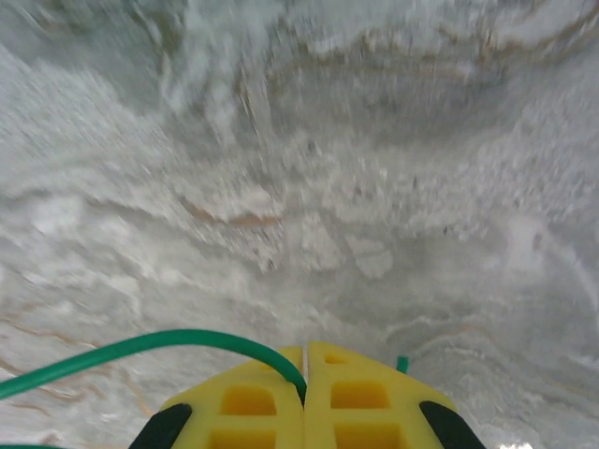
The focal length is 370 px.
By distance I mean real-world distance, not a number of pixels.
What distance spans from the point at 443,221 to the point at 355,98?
0.051 meters

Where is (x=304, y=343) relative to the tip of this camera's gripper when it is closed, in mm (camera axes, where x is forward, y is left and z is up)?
(29, 0, -4)

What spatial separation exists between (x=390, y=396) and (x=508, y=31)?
0.118 m

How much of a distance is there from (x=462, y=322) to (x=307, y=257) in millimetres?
53

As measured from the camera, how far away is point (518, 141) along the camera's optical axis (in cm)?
11.4

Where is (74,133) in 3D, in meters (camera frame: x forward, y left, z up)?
(0.147, 0.092, 0.037)

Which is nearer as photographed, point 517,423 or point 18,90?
point 517,423

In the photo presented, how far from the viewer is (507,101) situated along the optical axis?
11.5cm

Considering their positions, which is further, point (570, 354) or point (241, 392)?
point (570, 354)

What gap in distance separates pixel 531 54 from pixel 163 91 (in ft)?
0.423

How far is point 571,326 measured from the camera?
0.107 meters

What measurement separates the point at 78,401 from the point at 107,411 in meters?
0.013

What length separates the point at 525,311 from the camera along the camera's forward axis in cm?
11.0

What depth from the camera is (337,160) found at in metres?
0.125

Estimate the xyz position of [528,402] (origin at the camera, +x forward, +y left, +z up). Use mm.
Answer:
(107, -68, -53)

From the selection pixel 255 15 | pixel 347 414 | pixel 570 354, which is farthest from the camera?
pixel 255 15

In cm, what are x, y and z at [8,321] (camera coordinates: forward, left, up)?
(14.7, 11.8, -3.9)

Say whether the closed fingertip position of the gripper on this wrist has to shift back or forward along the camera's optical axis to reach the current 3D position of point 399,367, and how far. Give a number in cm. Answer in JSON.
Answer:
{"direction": "forward", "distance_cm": 2.2}

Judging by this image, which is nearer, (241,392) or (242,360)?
(241,392)

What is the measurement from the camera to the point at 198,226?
133mm

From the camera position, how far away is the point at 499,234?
0.113 metres

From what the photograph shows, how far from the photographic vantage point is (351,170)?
124mm

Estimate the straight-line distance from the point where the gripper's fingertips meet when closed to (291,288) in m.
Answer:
0.034

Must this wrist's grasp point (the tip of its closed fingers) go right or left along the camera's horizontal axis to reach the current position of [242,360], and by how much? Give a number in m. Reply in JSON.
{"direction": "left", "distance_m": 0.021}

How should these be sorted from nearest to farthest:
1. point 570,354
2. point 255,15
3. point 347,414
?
point 347,414 → point 570,354 → point 255,15

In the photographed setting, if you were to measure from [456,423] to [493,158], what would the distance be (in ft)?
0.282

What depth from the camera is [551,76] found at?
113 mm
